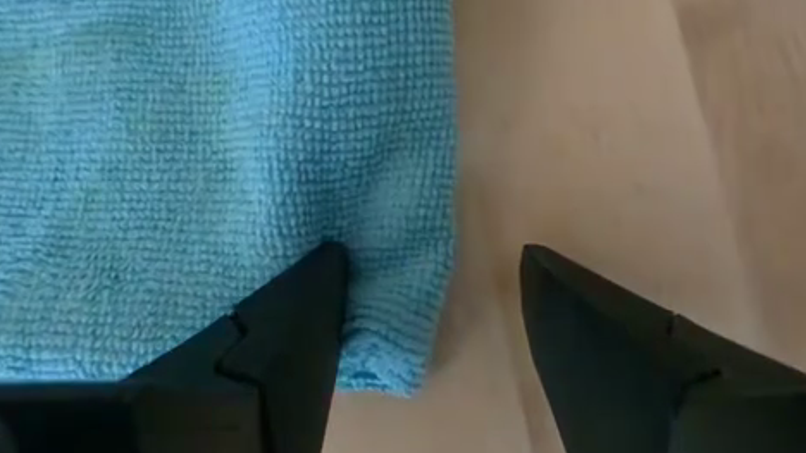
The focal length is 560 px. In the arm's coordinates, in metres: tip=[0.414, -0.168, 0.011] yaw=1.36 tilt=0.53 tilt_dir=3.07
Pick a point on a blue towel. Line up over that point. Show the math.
Blue towel: at (142, 69)
Going straight down, the gripper lands at: (433, 267)
Error right in the image: about -0.056 m
Error up in the image: about 0.039 m
Image right, in the arm's axes = (cos(yaw), sin(yaw)) = (cos(1.36), sin(1.36)) = (0.209, 0.978)
Image up, in the arm's axes = (-sin(yaw), cos(yaw)) = (-0.978, 0.209)
Move = error right * image right + error up * image up = -0.056 * (0.209, 0.978) + 0.039 * (-0.978, 0.209) = (-0.050, -0.047) m
New position = tip + move = (0.414, -0.168) + (-0.050, -0.047) = (0.364, -0.215) m
Distance to move = sqrt((-0.050)^2 + (-0.047)^2) = 0.069 m
Already lined up (within 0.02 m)? 0.069 >= 0.02, so no
